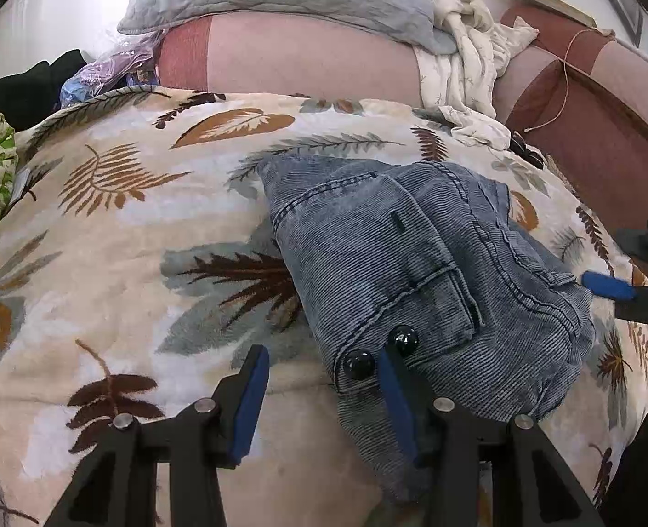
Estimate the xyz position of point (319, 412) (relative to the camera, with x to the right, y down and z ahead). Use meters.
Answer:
(-0.002, 0.074, 0.128)

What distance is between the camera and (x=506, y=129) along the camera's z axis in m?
0.47

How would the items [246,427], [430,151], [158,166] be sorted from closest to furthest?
[246,427] < [158,166] < [430,151]

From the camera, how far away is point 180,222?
0.654ft

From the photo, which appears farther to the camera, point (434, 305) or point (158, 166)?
point (158, 166)

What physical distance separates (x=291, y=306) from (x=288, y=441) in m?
0.08

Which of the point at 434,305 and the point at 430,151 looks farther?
the point at 430,151

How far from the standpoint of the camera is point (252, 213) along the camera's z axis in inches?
8.61

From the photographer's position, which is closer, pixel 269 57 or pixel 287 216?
pixel 287 216

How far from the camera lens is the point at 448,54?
453 millimetres

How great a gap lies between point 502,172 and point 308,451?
0.51 m

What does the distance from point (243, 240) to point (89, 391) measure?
0.477 feet

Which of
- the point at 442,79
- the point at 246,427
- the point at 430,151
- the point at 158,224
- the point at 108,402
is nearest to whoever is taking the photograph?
the point at 246,427

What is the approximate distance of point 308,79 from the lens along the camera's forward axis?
43.0 cm

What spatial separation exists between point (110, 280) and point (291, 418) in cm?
14.7

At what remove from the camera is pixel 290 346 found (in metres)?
0.15

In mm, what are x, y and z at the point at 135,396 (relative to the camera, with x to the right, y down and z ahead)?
(-97, 67, 110)

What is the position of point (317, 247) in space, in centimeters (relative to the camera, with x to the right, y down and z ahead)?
(-0.3, -0.9, 15.1)

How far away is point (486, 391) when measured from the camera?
10.0 cm

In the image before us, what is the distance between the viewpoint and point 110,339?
4.97 inches

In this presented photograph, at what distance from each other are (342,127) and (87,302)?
372 millimetres

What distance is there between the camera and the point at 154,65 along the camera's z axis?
0.35 meters

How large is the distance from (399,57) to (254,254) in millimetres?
521
